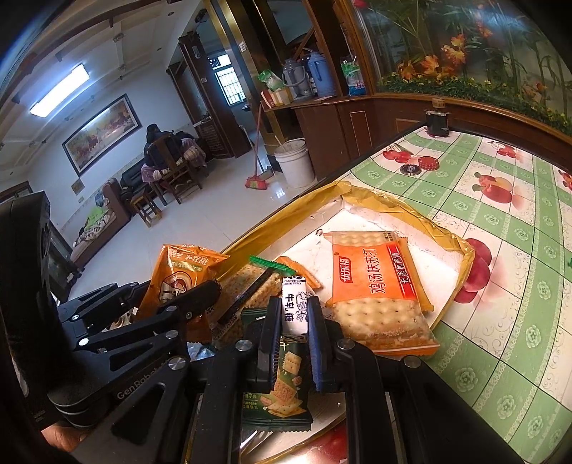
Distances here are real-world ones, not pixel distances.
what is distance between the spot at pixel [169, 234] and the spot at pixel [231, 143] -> Around 78.4 inches.
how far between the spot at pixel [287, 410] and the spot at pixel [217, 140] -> Around 162.0 inches.
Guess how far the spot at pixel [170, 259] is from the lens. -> Around 6.4 inches.
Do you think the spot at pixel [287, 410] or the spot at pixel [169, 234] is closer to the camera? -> The spot at pixel [287, 410].
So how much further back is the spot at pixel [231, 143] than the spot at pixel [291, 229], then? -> Around 122.0 inches.
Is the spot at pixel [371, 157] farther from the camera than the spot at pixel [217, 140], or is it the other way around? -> The spot at pixel [217, 140].
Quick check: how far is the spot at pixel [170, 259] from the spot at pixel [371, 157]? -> Around 13.6 inches.
